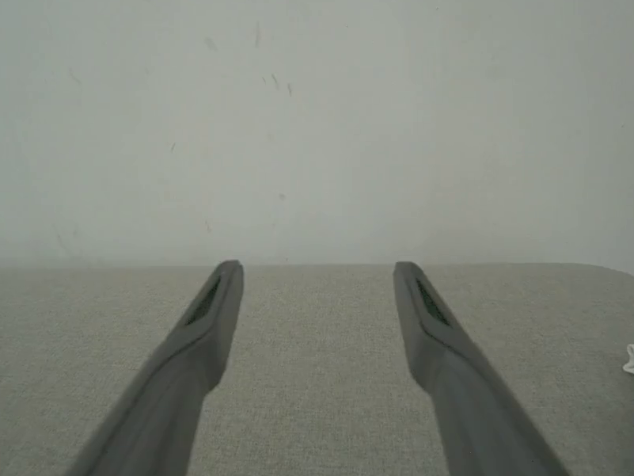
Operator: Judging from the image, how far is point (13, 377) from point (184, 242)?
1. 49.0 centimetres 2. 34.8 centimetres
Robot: 2.
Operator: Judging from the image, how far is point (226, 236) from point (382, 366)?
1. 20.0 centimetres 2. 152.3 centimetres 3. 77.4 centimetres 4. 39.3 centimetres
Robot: 4.
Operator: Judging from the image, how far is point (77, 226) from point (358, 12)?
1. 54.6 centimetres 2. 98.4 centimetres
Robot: 1.
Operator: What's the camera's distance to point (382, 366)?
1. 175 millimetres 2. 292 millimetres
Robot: 2.
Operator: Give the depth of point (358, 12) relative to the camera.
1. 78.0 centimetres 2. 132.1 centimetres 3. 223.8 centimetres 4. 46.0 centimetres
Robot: 4.
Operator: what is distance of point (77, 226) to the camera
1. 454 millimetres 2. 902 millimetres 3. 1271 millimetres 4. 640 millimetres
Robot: 4.
